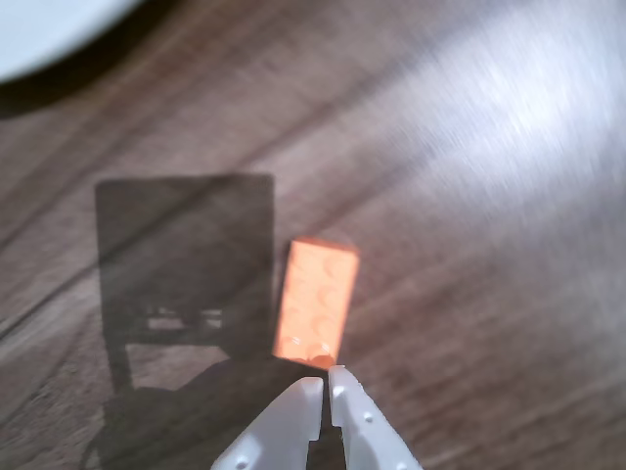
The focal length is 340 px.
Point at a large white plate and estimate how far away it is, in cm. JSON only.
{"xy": [42, 43], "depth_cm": 8.8}
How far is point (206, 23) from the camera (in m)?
0.090
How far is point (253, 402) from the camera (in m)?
0.101
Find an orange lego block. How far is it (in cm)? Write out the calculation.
Location: (323, 268)
Edge pixels: (301, 362), (327, 243)
Size in the image = √((327 − 301)² + (362 − 243)²) = 122 px
True size ≈ 3.2 cm
Depth = focal length × true size / size in the image = 340 × 3.2 / 122 = 8.9 cm
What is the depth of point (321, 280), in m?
0.085
